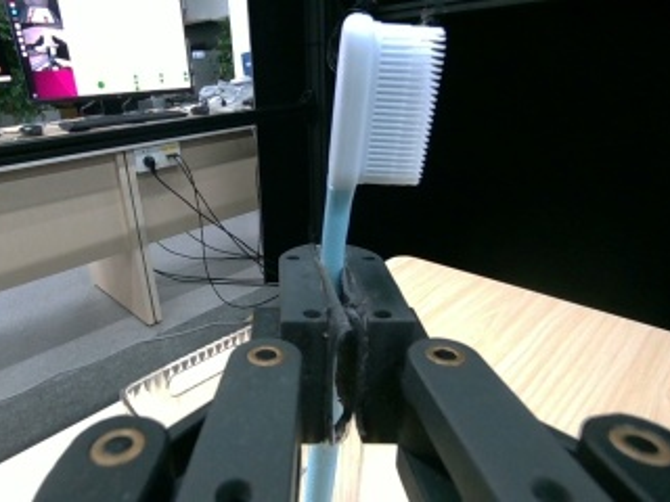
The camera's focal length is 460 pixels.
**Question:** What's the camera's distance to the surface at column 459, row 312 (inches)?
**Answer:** 21

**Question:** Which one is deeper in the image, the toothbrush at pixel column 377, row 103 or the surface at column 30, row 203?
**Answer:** surface at column 30, row 203

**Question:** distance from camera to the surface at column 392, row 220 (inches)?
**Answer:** 55

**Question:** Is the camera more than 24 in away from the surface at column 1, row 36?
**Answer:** Yes

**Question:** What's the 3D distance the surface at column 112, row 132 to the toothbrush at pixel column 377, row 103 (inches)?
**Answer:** 41

